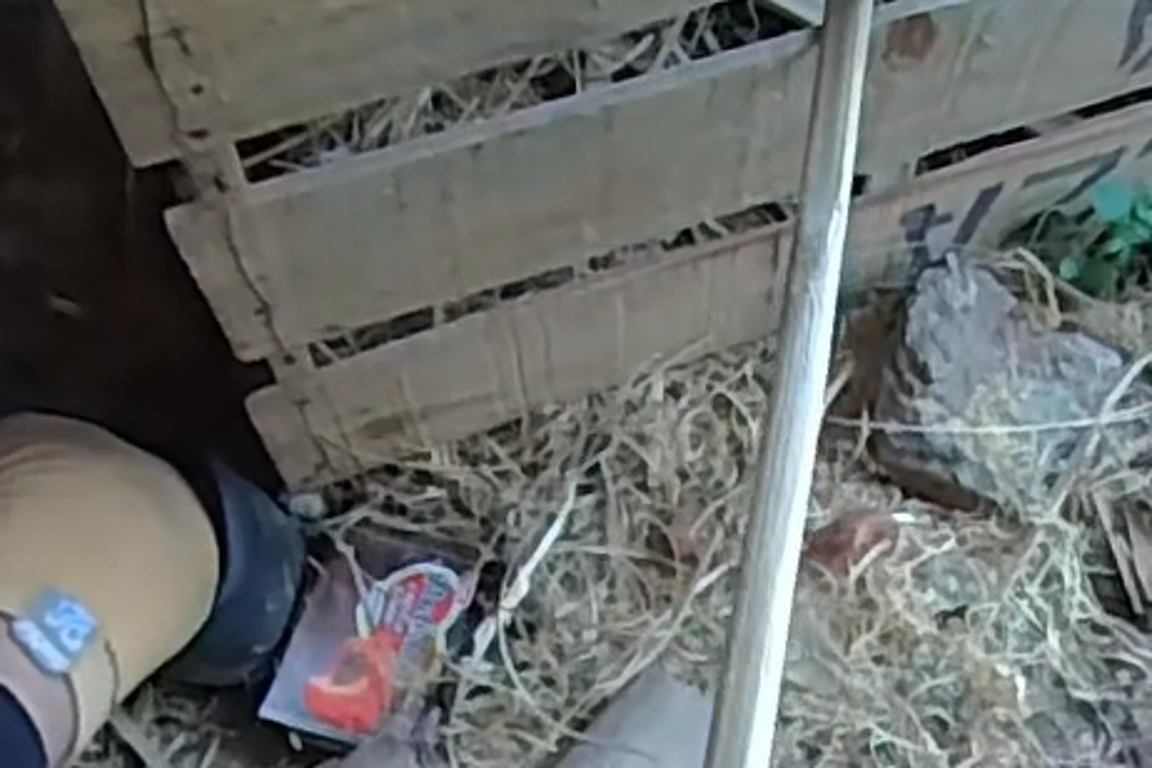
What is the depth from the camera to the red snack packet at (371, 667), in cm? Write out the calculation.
Opposite edges: (416, 537), (334, 742)
Physical size parallel to the image plane ≈ 8.9 cm
Size in the image = √((416 - 334)² + (742 - 537)²) = 221 px
Focal length ≈ 1400 px
Distance = focal length × physical size / size in the image = 1400 × 8.9 / 221 = 56.4 cm
